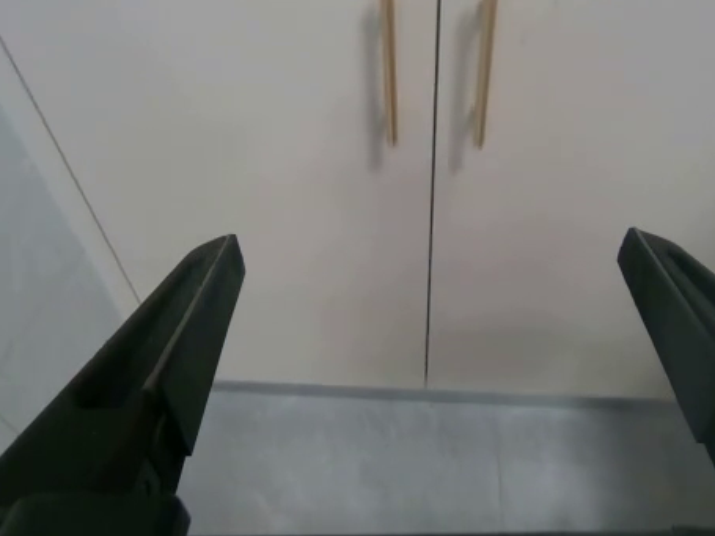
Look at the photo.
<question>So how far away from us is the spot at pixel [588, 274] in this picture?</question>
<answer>About 58.8 centimeters</answer>
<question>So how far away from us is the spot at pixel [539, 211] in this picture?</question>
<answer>About 53.6 centimeters</answer>
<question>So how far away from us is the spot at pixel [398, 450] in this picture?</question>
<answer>About 81.9 centimeters</answer>
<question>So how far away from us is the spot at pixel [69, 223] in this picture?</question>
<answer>About 61.9 centimeters</answer>
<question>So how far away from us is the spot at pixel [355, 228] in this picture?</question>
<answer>About 57.9 centimeters</answer>
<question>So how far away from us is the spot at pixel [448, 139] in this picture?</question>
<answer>About 49.1 centimeters</answer>
